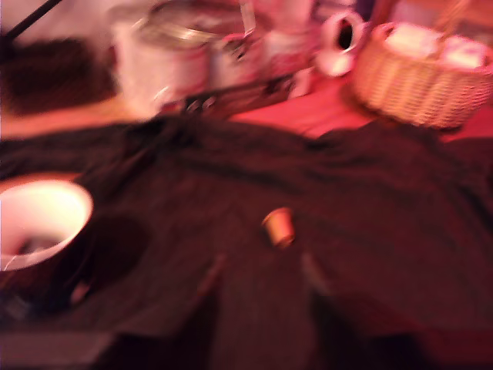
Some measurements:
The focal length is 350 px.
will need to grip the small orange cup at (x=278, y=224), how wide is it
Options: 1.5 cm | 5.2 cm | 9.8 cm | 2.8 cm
2.8 cm
